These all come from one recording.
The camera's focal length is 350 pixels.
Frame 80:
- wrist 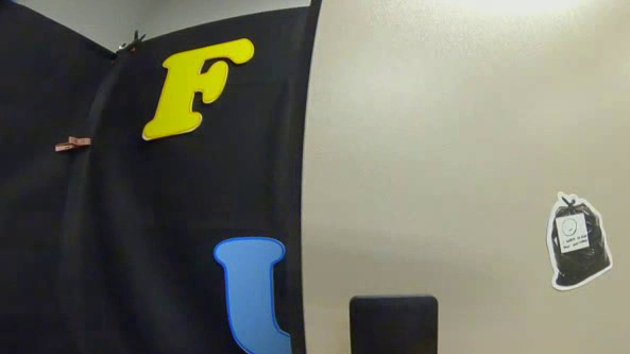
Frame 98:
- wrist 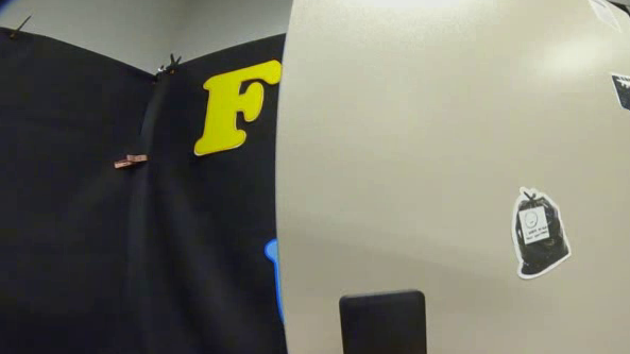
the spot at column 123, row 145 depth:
97 centimetres.
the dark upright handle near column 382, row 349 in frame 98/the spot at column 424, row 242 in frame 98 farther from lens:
The spot at column 424, row 242 in frame 98.
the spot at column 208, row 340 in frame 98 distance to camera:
77 centimetres.
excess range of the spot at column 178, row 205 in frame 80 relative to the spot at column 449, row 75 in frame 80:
56 centimetres.
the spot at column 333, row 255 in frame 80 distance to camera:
14 centimetres.
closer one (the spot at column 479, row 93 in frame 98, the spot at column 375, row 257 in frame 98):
The spot at column 375, row 257 in frame 98.
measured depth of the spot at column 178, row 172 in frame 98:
94 centimetres.
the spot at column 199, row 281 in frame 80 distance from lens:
67 centimetres.
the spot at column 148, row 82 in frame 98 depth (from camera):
110 centimetres.
